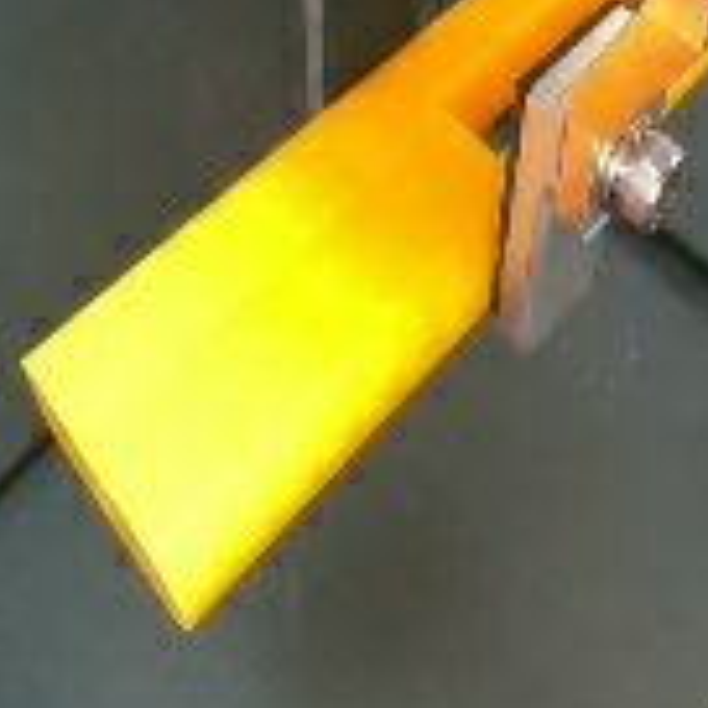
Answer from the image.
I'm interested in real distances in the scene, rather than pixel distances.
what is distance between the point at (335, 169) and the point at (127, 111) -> Around 0.168m
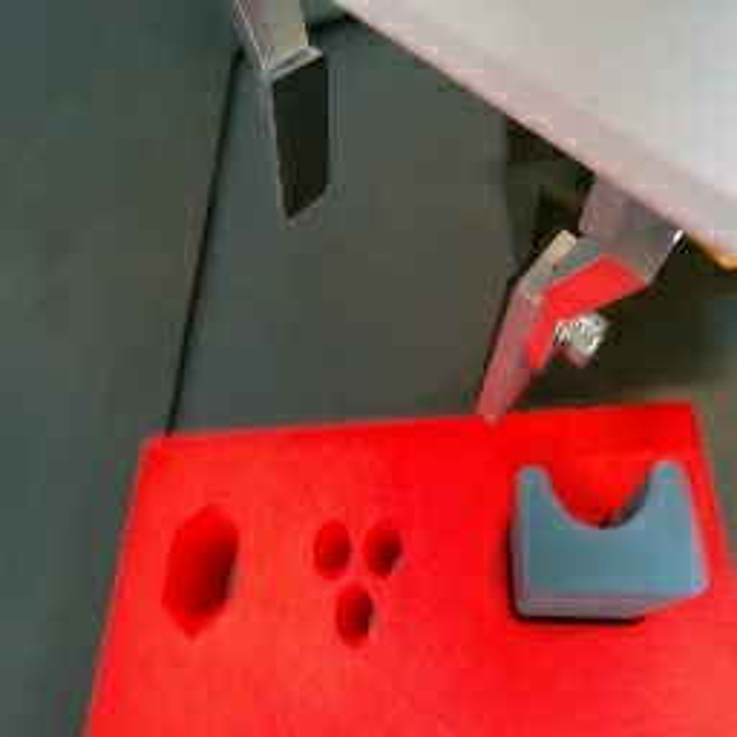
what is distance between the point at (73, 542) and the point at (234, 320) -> Around 0.127m
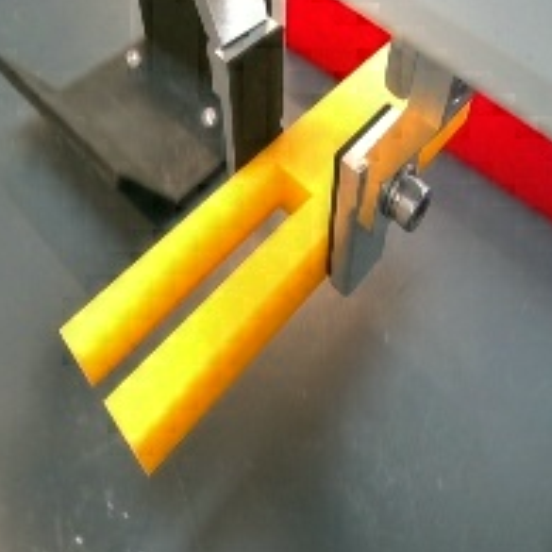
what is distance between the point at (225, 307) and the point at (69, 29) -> Around 0.297m
